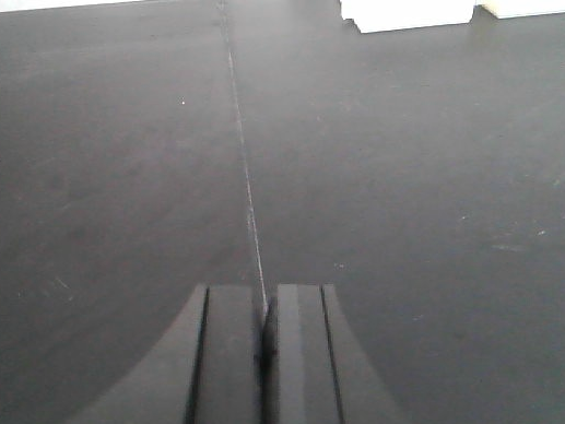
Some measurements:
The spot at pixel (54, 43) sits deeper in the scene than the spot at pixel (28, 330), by 0.344 meters.
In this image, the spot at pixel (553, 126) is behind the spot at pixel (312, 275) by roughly 0.124 meters.
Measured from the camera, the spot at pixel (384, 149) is 0.417 meters away.
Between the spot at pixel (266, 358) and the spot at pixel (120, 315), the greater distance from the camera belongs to the spot at pixel (120, 315).
